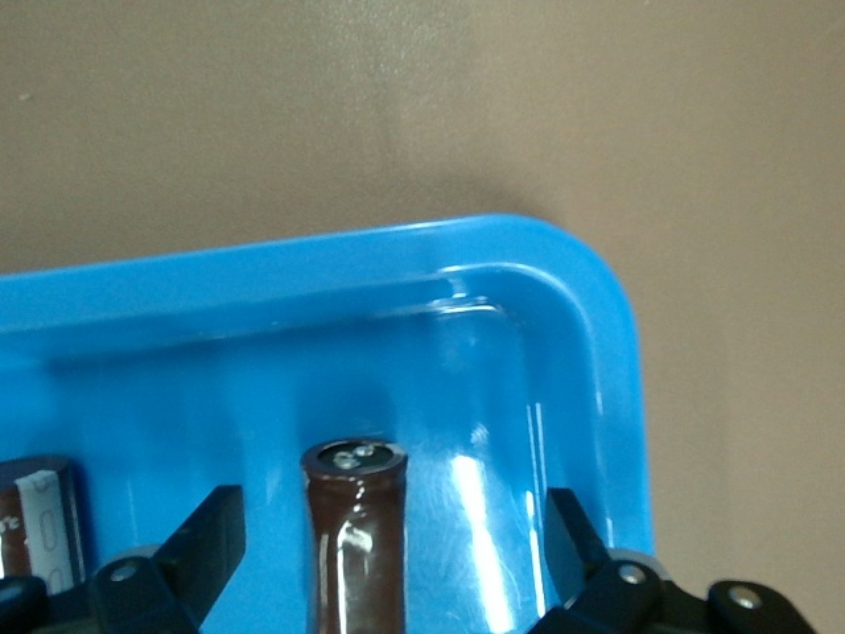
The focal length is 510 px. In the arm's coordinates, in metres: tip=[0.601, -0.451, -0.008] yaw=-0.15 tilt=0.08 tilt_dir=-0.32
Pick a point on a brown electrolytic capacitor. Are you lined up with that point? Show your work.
Brown electrolytic capacitor: at (353, 476)
Where the gripper would land: (394, 516)
Gap right in the picture: about -0.009 m
Gap up in the picture: about 0.029 m
Picture right, in the arm's axes = (cos(yaw), sin(yaw)) = (cos(-0.15), sin(-0.15)) = (0.989, -0.149)
Picture up, in the arm's axes = (-sin(yaw), cos(yaw)) = (0.149, 0.989)
Move = gap right * picture right + gap up * picture up = -0.009 * (0.989, -0.149) + 0.029 * (0.149, 0.989) = (-0.005, 0.030) m
Goal = tip + move = (0.601, -0.451) + (-0.005, 0.030) = (0.596, -0.421) m
Distance to move = sqrt((-0.005)^2 + 0.030^2) = 0.030 m
Lined up (within 0.02 m)? 0.030 >= 0.02, so no
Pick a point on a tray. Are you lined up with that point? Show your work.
Tray: at (468, 340)
Where the gripper would land: (394, 516)
Gap right in the picture: about 0.024 m
Gap up in the picture: about 0.057 m
Picture right, in the arm's axes = (cos(yaw), sin(yaw)) = (cos(-0.15), sin(-0.15)) = (0.989, -0.149)
Picture up, in the arm's axes = (-sin(yaw), cos(yaw)) = (0.149, 0.989)
Move = gap right * picture right + gap up * picture up = 0.024 * (0.989, -0.149) + 0.057 * (0.149, 0.989) = (0.032, 0.053) m
Goal = tip + move = (0.601, -0.451) + (0.032, 0.053) = (0.633, -0.398) m
Distance to move = sqrt(0.032^2 + 0.053^2) = 0.062 m
Lined up (within 0.02 m)? 0.062 >= 0.02, so no
